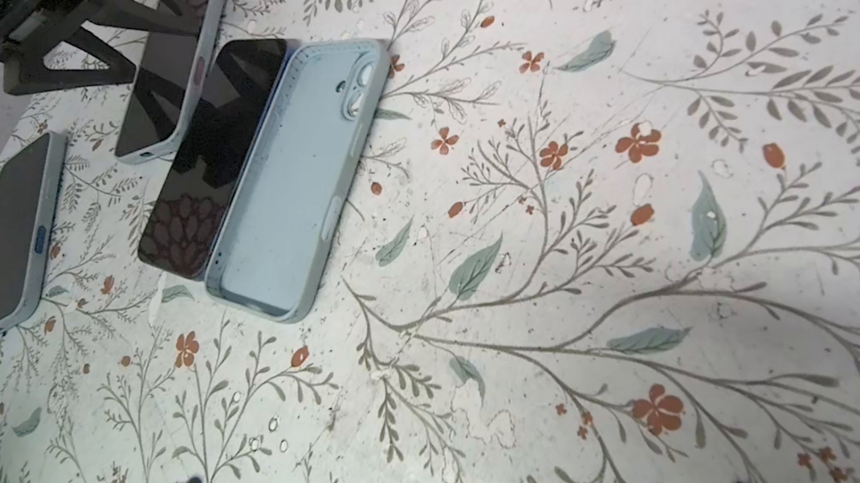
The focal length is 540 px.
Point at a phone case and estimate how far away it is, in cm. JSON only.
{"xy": [295, 182], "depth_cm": 30.2}
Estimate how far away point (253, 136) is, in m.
0.321
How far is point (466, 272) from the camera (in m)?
0.234
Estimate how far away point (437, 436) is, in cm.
21.4
